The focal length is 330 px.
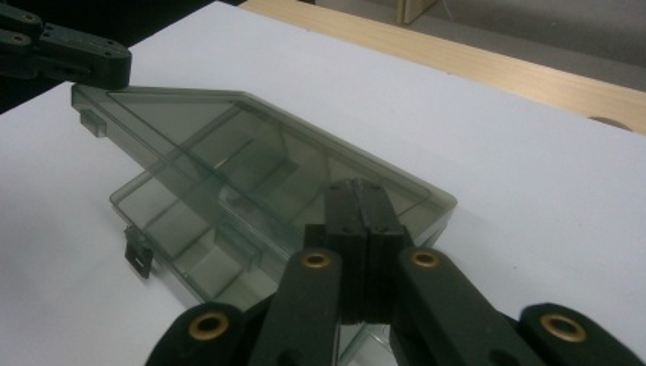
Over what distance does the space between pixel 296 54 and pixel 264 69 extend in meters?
0.04

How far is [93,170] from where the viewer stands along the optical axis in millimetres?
313

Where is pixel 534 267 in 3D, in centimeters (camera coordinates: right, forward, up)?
(14.0, 21.8, -5.6)

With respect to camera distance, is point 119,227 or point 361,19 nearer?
point 119,227

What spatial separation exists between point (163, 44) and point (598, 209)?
0.51 meters

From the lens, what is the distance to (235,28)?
18.03 inches

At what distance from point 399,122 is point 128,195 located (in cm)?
23.6

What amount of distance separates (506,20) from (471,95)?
162.5cm

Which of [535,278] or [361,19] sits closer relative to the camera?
[535,278]

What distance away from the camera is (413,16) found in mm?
1644

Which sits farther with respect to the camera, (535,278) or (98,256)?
(98,256)

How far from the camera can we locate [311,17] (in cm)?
50.4

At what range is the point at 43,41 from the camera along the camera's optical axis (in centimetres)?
17.0

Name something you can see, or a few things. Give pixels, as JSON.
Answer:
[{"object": "box", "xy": [229, 174]}]

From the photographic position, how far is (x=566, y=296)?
20.5cm

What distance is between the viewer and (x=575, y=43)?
1432mm

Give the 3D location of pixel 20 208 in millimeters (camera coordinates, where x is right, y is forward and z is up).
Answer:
(-267, 291, -22)

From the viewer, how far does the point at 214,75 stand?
1.287 ft
